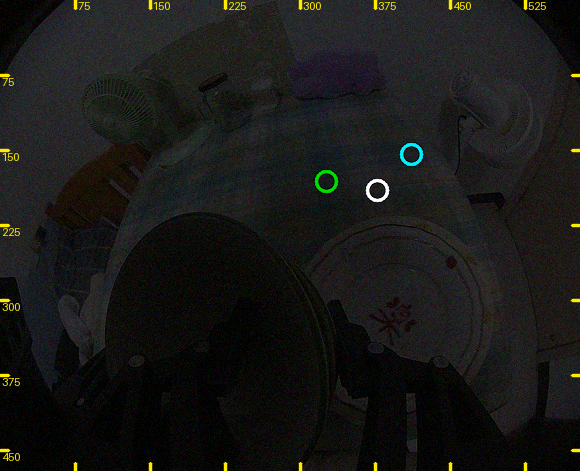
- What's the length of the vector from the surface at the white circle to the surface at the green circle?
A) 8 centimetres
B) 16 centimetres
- A)
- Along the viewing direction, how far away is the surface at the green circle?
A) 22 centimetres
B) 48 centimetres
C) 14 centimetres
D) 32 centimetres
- D)
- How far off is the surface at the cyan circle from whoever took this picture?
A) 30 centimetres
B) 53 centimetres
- A)
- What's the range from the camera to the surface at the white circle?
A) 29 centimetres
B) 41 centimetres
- A)
